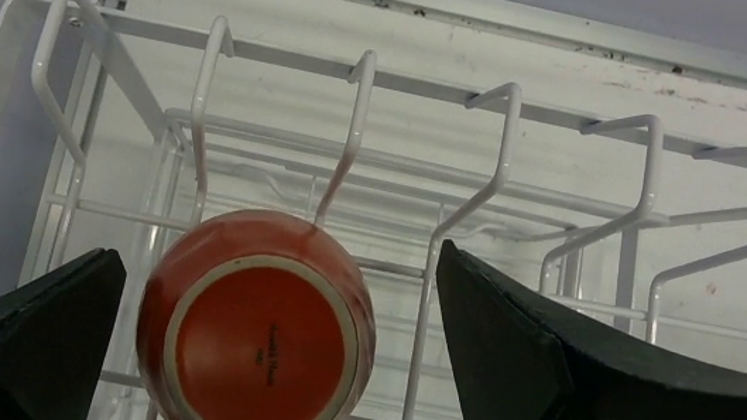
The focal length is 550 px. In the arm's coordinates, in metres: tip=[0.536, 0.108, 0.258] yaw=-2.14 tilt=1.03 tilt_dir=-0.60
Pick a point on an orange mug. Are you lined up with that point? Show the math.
Orange mug: pixel (256, 338)
Where the gripper would land, going straight down: (273, 277)
Error right in the picture ≈ -0.004 m
Error up in the picture ≈ -0.014 m
Picture right, in the arm's axes = (cos(yaw), sin(yaw)) = (cos(-2.14), sin(-2.14)) = (-0.539, -0.842)
Picture up, in the arm's axes = (-sin(yaw), cos(yaw)) = (0.842, -0.539)
Move = error right × picture right + error up × picture up = -0.004 × (-0.539, -0.842) + (-0.014) × (0.842, -0.539) = (-0.010, 0.011) m
New position = tip + move = (0.536, 0.108) + (-0.010, 0.011) = (0.526, 0.119) m
Distance to move = √((-0.010)² + 0.011²) = 0.015 m
Lined up (within 0.02 m)? 0.015 < 0.02, so yes
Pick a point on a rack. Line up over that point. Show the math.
Rack: pixel (287, 164)
Where the gripper would land, going straight down: (273, 277)
Error right in the picture ≈ 0.012 m
Error up in the picture ≈ 0.086 m
Picture right, in the arm's axes = (cos(yaw), sin(yaw)) = (cos(-2.14), sin(-2.14)) = (-0.539, -0.842)
Picture up, in the arm's axes = (-sin(yaw), cos(yaw)) = (0.842, -0.539)
Move = error right × picture right + error up × picture up = 0.012 × (-0.539, -0.842) + 0.086 × (0.842, -0.539) = (0.066, -0.056) m
New position = tip + move = (0.536, 0.108) + (0.066, -0.056) = (0.602, 0.052) m
Distance to move = √(0.066² + (-0.056)²) = 0.087 m
Lined up before the move (within 0.02 m)? 0.087 ≥ 0.02, so no
